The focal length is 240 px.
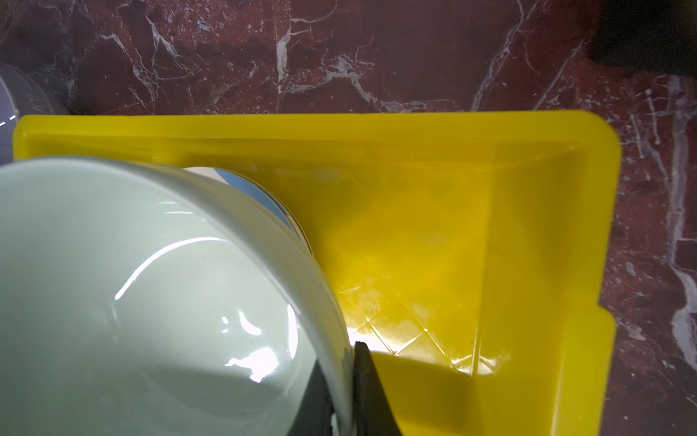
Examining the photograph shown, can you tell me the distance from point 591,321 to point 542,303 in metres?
0.019

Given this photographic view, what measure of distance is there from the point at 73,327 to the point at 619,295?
345 millimetres

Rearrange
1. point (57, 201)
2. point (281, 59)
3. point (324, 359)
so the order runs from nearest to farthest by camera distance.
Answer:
point (324, 359) → point (57, 201) → point (281, 59)

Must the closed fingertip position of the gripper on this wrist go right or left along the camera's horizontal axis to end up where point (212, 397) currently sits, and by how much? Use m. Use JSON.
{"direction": "left", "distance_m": 0.068}

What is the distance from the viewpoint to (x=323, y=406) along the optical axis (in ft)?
0.210

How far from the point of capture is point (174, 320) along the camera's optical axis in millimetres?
128

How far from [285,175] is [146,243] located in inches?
5.18

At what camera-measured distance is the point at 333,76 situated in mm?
221

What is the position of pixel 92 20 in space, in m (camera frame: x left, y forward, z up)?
(0.283, 0.278, 0.205)

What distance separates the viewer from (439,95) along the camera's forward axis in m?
0.203

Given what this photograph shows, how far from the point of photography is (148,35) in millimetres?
262

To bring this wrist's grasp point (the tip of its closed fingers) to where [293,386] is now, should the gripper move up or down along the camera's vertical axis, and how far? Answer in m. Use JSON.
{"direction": "down", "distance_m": 0.027}

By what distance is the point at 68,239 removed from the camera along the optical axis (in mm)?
100

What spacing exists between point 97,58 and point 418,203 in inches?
15.18

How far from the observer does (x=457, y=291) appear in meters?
0.206

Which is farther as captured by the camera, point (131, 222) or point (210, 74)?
point (210, 74)

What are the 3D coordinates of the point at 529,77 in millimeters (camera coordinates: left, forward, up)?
(-144, 188, 97)

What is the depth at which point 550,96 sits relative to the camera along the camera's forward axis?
0.610 feet

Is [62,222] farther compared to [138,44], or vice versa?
[138,44]

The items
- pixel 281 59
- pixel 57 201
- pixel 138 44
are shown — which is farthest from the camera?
pixel 138 44

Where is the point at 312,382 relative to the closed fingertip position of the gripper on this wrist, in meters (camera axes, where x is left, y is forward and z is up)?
(0.007, -0.023, 0.004)

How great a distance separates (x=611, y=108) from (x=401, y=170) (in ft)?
0.504

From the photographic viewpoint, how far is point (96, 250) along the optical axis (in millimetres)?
108

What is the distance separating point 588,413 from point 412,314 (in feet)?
0.381

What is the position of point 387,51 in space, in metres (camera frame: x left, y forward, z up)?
(-0.039, 0.209, 0.129)

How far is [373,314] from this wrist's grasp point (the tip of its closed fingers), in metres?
0.137
